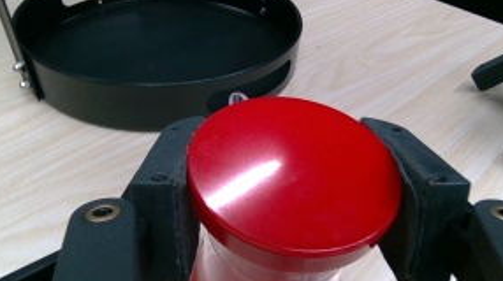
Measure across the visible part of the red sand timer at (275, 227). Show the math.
True size ≈ 3.4 cm
Edges: (197, 213), (374, 245)
Size in pixels = sqrt((374 - 197)^2 + (245 - 213)^2) = 180 px
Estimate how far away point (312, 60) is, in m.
0.375
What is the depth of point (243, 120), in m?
0.093
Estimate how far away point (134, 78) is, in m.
0.328
